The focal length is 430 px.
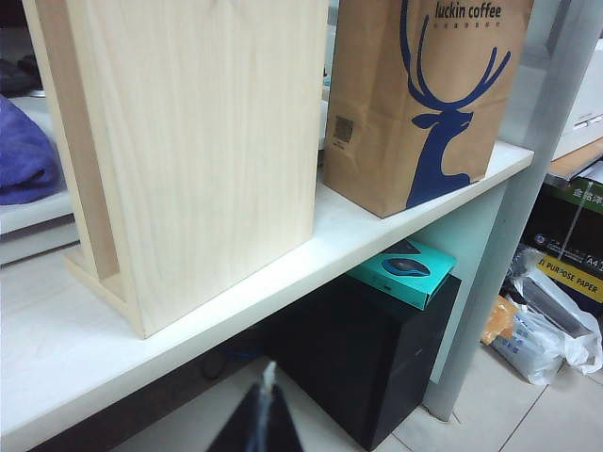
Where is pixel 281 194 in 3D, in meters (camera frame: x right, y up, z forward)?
(-0.025, 0.029, 0.375)

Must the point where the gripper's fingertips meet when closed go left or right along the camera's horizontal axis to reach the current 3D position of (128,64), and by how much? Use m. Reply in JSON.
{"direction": "left", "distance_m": 0.088}

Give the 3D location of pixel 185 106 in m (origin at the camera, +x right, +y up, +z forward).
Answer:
(-0.078, 0.075, 0.268)

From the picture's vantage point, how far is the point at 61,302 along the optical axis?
0.334 m

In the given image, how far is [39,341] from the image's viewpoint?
0.984 feet

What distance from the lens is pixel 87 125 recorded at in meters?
0.284

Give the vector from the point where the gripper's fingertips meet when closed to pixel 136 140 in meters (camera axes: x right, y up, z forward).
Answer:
(-0.092, 0.088, 0.156)

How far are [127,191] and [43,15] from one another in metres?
0.109

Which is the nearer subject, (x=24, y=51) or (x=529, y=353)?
(x=24, y=51)

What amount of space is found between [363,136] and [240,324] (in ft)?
0.812

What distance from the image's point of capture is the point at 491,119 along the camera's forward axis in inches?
21.37

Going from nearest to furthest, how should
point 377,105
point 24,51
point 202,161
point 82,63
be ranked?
point 82,63, point 202,161, point 377,105, point 24,51

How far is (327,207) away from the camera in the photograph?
1.652ft

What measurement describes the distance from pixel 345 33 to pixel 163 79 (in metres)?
0.260

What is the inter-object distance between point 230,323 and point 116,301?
0.088 m

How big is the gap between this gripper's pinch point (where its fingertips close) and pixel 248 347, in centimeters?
118.5

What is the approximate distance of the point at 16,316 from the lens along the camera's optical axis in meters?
0.317

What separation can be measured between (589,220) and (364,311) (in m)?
0.865

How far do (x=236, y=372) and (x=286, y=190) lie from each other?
2.963 feet

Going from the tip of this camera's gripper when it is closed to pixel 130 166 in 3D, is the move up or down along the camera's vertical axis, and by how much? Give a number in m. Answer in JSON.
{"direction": "up", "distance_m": 0.074}

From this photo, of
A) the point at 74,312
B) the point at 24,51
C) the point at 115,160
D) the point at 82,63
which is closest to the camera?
the point at 82,63

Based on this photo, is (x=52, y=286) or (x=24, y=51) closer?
(x=52, y=286)

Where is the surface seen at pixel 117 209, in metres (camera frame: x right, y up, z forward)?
(-0.117, 0.011, 0.262)

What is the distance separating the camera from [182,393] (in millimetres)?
1087

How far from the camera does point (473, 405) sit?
116.9cm

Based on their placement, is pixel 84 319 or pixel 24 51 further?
pixel 24 51

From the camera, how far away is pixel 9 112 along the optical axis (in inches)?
16.23
